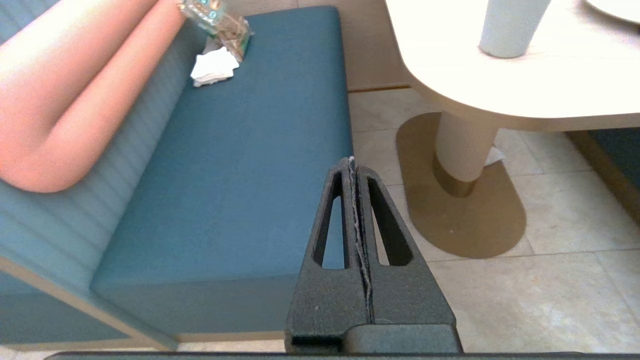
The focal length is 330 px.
How far from the camera would you say the surface at (137, 257) is? Report lengths in cm.

64.3 cm

ok so the surface at (69, 294) and the surface at (502, 141), which one is further away from the camera in this shot

the surface at (502, 141)

What's the range from the camera to the surface at (144, 154)? Report lengths in cm.

83.5 cm

the camera and the surface at (294, 178) more than 100 cm apart?

no

